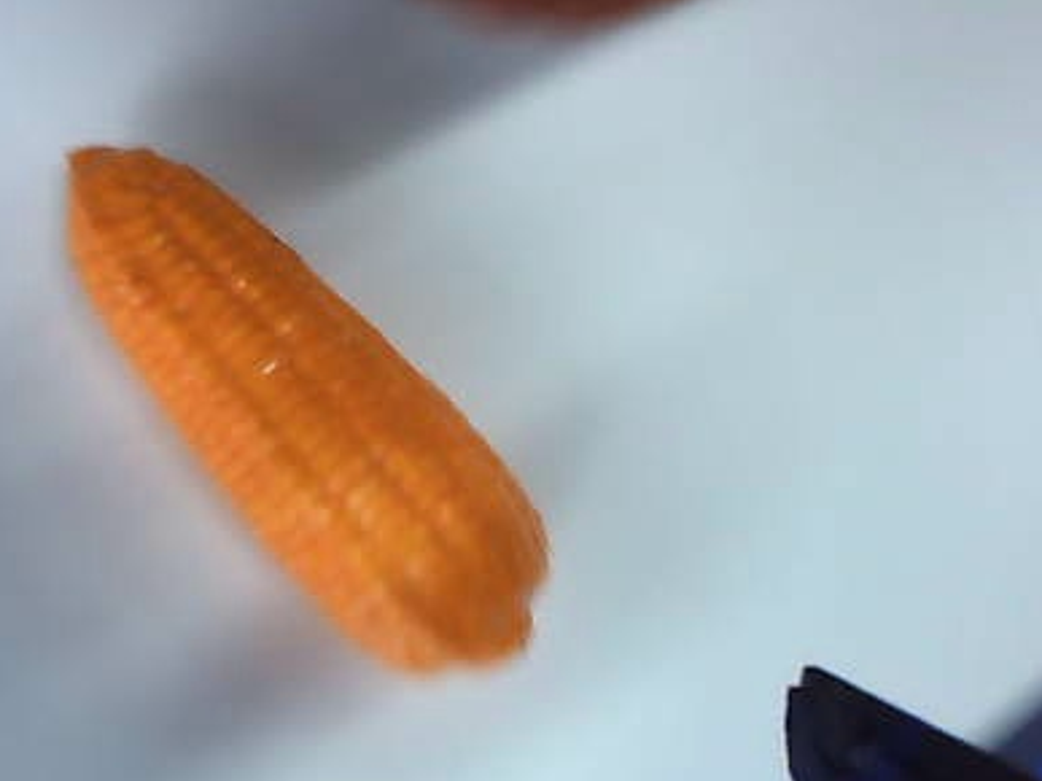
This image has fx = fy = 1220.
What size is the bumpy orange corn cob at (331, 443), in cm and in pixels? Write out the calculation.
Actual size ~ 13.5 cm
Opposite edges: (74, 154), (516, 651)
Size in pixels = sqrt((516 - 74)**2 + (651 - 154)**2) = 665 px
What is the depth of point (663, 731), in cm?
28.0
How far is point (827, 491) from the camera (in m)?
0.295
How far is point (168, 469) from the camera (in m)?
0.278
